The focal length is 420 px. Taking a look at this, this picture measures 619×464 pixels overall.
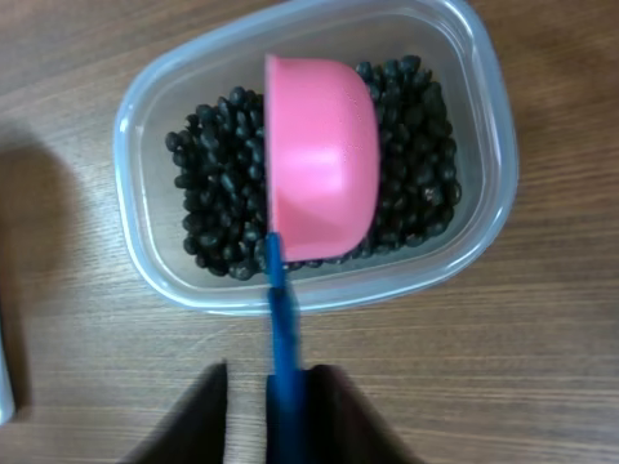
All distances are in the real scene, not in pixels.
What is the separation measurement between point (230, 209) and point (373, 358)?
11.0 centimetres

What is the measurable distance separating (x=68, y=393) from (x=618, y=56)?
0.374 meters

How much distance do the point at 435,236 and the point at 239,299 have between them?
9.0 cm

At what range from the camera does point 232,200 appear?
0.211 m

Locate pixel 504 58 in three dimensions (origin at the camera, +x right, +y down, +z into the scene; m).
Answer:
(0.096, -0.086, 0.213)

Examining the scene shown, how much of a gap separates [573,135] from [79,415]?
339 mm

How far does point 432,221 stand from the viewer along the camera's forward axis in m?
0.189

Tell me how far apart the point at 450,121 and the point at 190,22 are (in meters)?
0.175

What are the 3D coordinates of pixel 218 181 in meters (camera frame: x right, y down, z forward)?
(-0.047, -0.026, 0.210)

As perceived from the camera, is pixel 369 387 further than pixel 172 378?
No

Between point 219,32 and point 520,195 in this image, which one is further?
point 520,195

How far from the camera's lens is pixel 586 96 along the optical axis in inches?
8.07

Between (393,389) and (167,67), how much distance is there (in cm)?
19.4

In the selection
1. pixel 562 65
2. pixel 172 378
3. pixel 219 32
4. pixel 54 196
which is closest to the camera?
pixel 219 32

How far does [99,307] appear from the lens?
27.2 centimetres

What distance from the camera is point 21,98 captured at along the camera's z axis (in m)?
0.292

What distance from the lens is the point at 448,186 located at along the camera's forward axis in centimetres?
19.2

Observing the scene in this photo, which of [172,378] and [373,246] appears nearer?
[373,246]

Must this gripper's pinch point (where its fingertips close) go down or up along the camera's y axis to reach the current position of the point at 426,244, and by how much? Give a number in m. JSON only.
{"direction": "up", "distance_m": 0.029}

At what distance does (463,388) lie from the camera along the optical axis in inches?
8.53

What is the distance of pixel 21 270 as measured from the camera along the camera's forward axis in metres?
0.290

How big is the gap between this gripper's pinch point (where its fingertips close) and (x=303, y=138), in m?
0.089

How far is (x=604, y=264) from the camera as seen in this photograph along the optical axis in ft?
0.664

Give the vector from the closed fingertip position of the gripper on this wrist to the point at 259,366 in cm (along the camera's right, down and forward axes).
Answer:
(-2.1, 4.4, 14.9)

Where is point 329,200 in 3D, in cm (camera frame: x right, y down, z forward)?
(0.7, -1.1, 15.3)

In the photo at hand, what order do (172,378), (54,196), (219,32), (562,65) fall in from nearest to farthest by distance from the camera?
(219,32)
(562,65)
(172,378)
(54,196)

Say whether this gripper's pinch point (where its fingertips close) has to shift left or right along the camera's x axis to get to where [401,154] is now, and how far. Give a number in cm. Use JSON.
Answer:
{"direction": "right", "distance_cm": 5.0}
